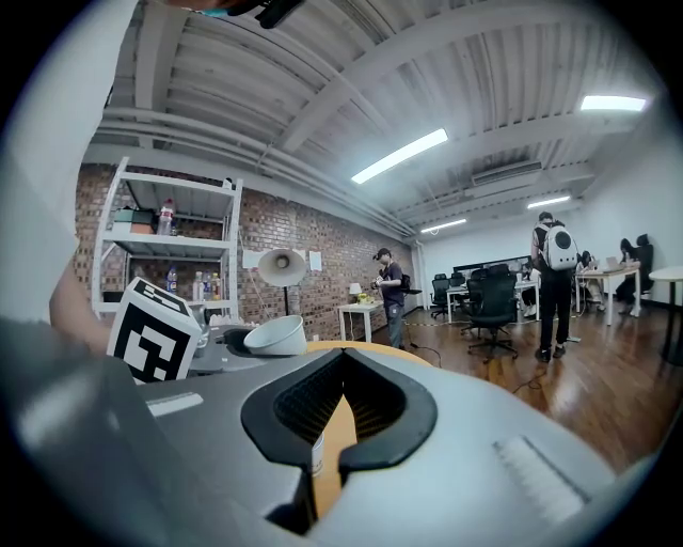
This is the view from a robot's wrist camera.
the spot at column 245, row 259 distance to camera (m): 1.6
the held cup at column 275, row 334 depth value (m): 0.2
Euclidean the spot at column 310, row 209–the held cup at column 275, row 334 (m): 2.4
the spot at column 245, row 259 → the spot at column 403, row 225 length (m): 3.7
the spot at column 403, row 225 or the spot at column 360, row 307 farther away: spot at column 403, row 225
